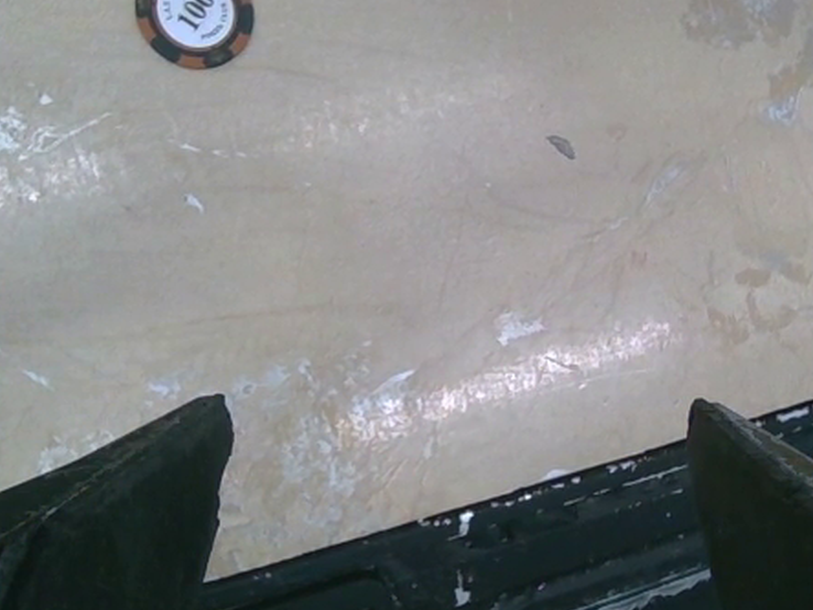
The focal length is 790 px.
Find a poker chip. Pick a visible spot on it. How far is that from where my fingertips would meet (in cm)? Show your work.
Where the fingertips would meet: pixel (458, 414), depth ≈ 14.8 cm
Poker chip: pixel (195, 13), depth ≈ 27.9 cm
Ahead = object depth - fingertip depth = 27.9 - 14.8 = 13.1 cm
Right of the fingertips ≈ -10.1 cm
Down from the fingertips ≈ -12.1 cm
Total distance = sqrt(ahead^2 + right^2 + down^2) = sqrt(13.1^2 + (-10.1)^2 + (-12.1)^2) = 20.5 cm
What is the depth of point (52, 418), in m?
0.28
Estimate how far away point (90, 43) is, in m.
0.27
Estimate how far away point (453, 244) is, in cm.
32.0
